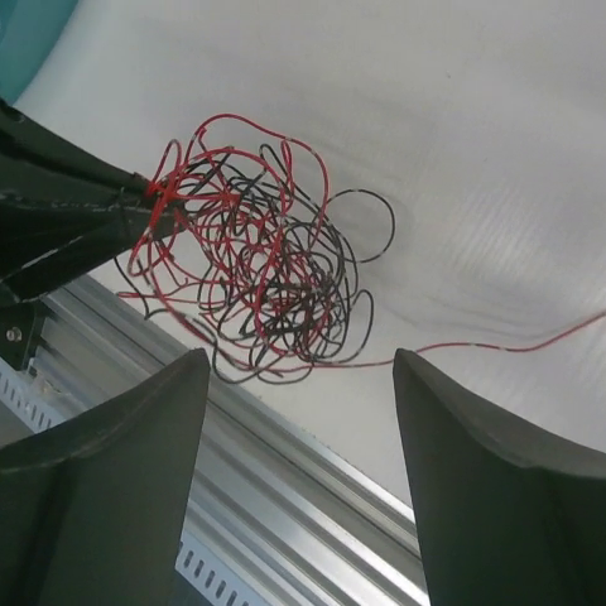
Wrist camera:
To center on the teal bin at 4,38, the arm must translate left.
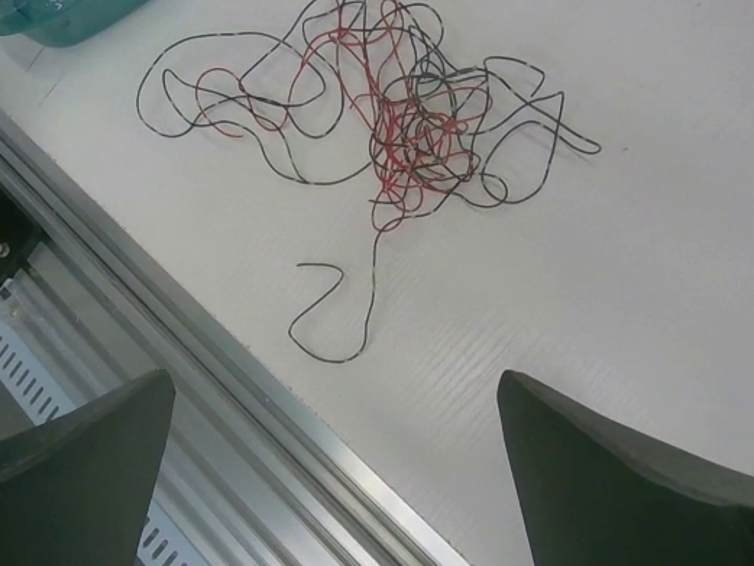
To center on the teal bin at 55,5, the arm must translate left.
